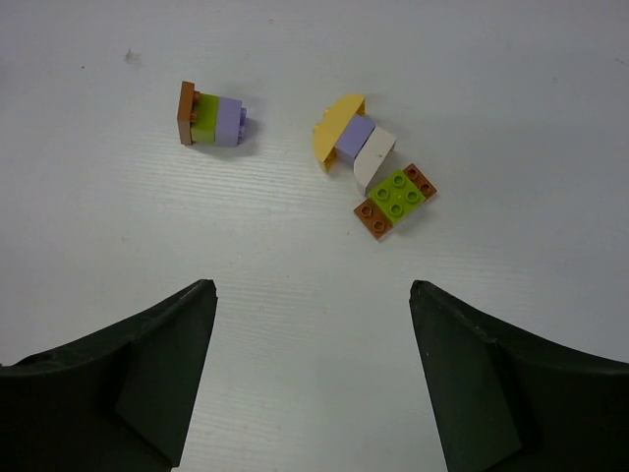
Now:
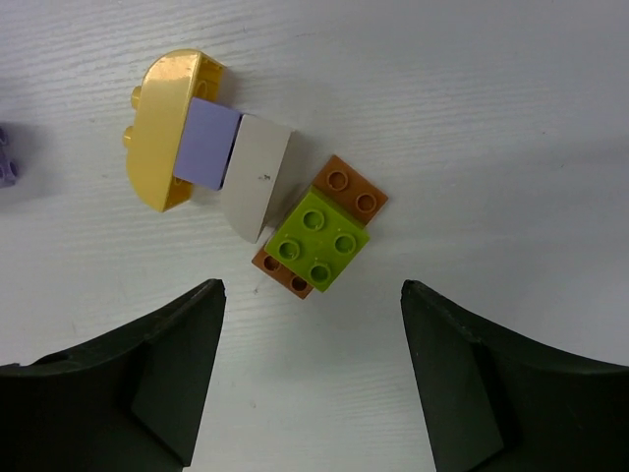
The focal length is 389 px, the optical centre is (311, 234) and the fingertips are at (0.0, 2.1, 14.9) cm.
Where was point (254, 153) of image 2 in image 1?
[376, 144]
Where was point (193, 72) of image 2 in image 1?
[359, 102]
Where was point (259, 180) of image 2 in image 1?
[376, 157]
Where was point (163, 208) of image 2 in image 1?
[324, 160]
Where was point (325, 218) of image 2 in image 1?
[405, 181]
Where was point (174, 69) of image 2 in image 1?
[351, 99]
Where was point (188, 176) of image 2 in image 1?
[341, 147]
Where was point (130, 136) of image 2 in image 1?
[318, 126]
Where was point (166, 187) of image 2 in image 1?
[329, 150]
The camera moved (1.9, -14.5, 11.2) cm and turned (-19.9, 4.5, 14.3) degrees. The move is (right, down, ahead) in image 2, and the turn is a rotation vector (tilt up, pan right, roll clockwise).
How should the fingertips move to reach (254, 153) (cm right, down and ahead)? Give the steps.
Match in image 1: (376, 144)
Lens distortion: small
Corrected for the turn = (376, 144) rotated by (19.9, -4.5, -14.3) degrees = (306, -27)
Parallax in y = -27 - 153 = -180 px
Pixels from centre = -27 - 234 = -261 px
Depth = (focal length × move down - pixels from centre × move ahead) / parallax = (389 × (-14.5) - (-261) × 11.2) / (-180) = (-5640.5 - (-2923.2)) / (-180) = -2717.3 / (-180) = 15.1 cm
Right of the camera = (x - centre x) × depth / focal length = (254 - 311) × 15.1 / 389 = -2.2 cm
Down from the camera = (y - centre y) × depth / focal length = (153 - 234) × 15.1 / 389 = -3.1 cm
From the fingertips = (right, down, depth) - fingertips = (-2.2, -3.1, 15.1) - (0.0, 2.1, 14.9) = (-2.2, -5.2, 0.2) cm
If I closed now, would that point be between the fingertips? no
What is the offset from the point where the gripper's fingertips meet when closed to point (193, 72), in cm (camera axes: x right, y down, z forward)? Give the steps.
Match in image 1: (359, 102)
Lens distortion: small
Corrected for the turn = (359, 102) rotated by (19.9, -4.5, -14.3) degrees = (275, -81)
Parallax in y = -81 - 72 = -153 px
Pixels from centre = -81 - 234 = -315 px
Depth = (focal length × move down - pixels from centre × move ahead) / parallax = (389 × (-14.5) - (-315) × 11.2) / (-153) = (-5640.5 - (-3528)) / (-153) = -2112.5 / (-153) = 13.8 cm
Right of the camera = (x - centre x) × depth / focal length = (193 - 311) × 13.8 / 389 = -4.2 cm
Down from the camera = (y - centre y) × depth / focal length = (72 - 234) × 13.8 / 389 = -5.7 cm
From the fingertips = (right, down, depth) - fingertips = (-4.2, -5.7, 13.8) - (0.0, 2.1, 14.9) = (-4.2, -7.8, -1.1) cm
If I closed now, would that point be between the fingertips? no
